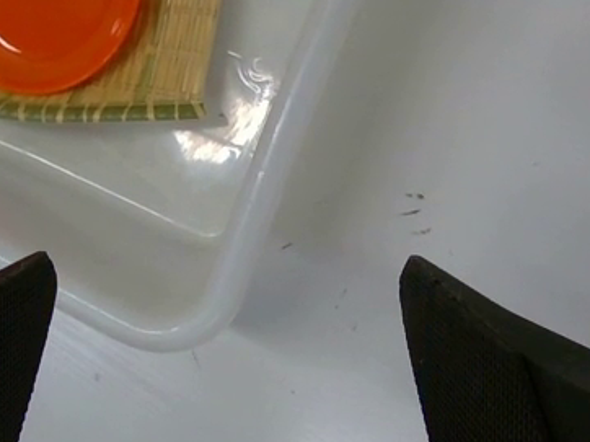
[request] If the gripper is at the image centre, which way, left or right, must it move in the image to reach the tan woven bamboo tray seen at (155, 80)?
[reply] left
[request] If the image were rotated by two quarter turns, would the tan woven bamboo tray seen at (155, 80) sit on the right or left?
[reply] right
